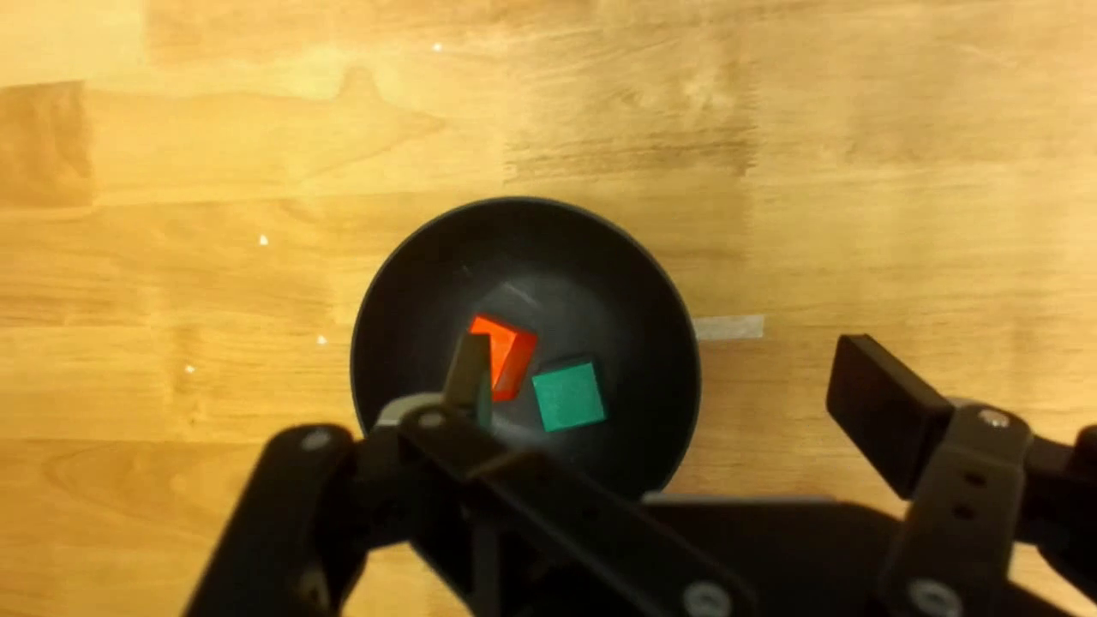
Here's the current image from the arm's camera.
Assuming the lens faces south, is the pale tape strip west or east of the red-orange block at (x=519, y=363)? Answer: west
When the wrist drifts right in the image from above the red-orange block at (x=519, y=363), is it going toward or away from the pale tape strip? Answer: toward
